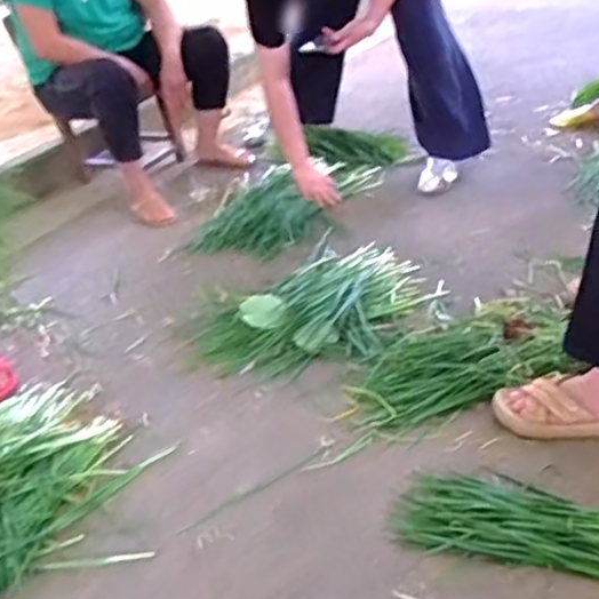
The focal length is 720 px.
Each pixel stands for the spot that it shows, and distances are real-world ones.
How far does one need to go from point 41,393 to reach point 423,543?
86.2 centimetres

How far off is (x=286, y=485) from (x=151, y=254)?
974 mm

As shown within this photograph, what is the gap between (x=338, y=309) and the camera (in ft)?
5.160

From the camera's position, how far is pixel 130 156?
2.189m

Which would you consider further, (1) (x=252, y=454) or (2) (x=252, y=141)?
(2) (x=252, y=141)

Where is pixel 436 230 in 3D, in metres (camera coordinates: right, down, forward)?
(0.351, -0.177, 1.863)

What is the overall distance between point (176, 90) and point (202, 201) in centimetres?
39.3

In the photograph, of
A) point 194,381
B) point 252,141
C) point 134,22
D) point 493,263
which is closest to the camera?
point 194,381

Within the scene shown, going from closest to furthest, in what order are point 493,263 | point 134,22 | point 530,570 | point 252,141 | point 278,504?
point 530,570
point 278,504
point 493,263
point 134,22
point 252,141

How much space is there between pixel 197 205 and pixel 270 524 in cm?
126.3

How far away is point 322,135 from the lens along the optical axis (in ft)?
7.424

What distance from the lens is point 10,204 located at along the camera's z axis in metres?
1.394

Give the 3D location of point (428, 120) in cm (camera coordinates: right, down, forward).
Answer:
(37.4, -51.8, 212.9)

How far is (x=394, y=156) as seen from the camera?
2.307m

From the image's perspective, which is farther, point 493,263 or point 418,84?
point 418,84

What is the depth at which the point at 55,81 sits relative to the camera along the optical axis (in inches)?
86.84

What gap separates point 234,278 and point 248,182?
1.769ft

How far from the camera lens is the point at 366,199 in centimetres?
216.7

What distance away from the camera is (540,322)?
1382 mm

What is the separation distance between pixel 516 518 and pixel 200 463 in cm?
55.9

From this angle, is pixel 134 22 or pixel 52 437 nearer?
pixel 52 437

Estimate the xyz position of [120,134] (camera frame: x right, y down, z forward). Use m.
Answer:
(-0.517, -0.476, 2.156)

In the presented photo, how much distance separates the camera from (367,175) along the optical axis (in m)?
2.272
